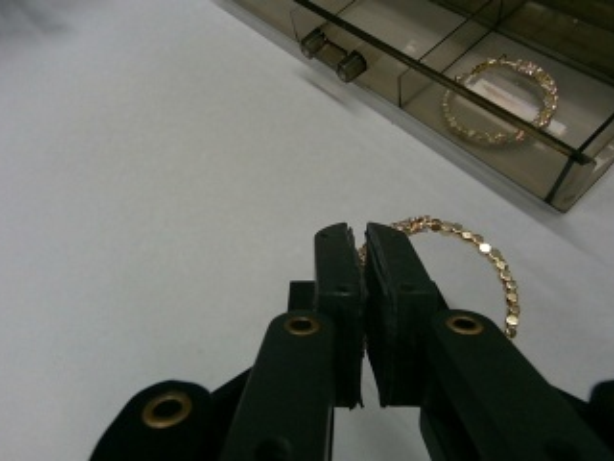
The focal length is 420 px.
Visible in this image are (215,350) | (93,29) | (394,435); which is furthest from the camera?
(93,29)

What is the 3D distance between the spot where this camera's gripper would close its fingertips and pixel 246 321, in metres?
0.056

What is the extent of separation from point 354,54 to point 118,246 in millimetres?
128

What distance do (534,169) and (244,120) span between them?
4.96 inches

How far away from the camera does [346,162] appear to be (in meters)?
0.175

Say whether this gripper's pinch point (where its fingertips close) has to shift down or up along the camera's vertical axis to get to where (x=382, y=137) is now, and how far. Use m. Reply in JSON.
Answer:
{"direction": "up", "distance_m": 0.046}

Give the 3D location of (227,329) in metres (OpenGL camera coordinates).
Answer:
(-0.028, -0.035, -0.149)

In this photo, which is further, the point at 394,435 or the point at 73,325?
the point at 73,325

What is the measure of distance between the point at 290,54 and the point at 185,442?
20.1cm

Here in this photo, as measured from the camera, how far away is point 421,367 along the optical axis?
7.2 centimetres

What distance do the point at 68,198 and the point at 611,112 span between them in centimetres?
23.6

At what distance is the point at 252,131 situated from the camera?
0.194m

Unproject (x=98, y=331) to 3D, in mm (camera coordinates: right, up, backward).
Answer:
(-78, -38, -158)

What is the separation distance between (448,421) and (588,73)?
0.173m

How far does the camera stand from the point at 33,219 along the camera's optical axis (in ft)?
0.632

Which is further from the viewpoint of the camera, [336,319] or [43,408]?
[43,408]

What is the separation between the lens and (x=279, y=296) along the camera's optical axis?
151 mm

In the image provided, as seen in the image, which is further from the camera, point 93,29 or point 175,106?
point 93,29

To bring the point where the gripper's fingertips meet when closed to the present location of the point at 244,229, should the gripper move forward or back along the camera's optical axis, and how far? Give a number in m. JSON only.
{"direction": "forward", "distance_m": 0.056}

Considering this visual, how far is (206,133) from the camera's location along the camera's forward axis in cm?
19.9

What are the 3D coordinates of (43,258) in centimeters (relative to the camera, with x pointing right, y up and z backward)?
(-11.2, -1.2, -18.0)

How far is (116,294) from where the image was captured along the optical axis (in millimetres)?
165

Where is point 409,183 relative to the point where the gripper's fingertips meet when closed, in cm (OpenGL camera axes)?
(2.8, 2.5, -5.2)

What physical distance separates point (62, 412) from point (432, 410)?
0.134m

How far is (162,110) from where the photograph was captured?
0.698ft

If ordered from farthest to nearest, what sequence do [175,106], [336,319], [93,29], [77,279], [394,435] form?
[93,29] → [175,106] → [77,279] → [394,435] → [336,319]

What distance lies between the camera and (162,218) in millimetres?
179
